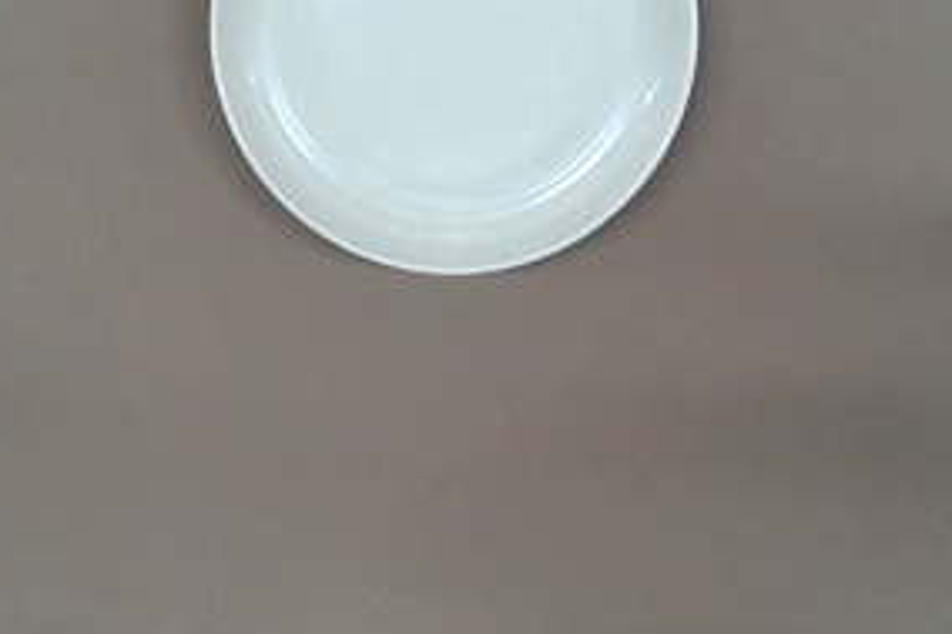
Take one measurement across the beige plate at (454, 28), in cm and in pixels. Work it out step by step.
Real size ~ 19.9 cm
Opposite edges: (209, 30), (698, 30)
Size in pixels = 698 - 209 = 489 px
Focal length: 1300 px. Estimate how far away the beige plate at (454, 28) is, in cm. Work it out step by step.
Depth = focal length * real size / size in pixels = 1300 * 19.9 / 489 = 52.9 cm
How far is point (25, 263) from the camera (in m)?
0.578
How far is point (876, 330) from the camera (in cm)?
58.2
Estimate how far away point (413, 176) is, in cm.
56.0
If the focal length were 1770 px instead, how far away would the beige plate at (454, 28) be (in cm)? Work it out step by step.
Depth = focal length * real size / size in pixels = 1770 * 19.9 / 489 = 72.0 cm
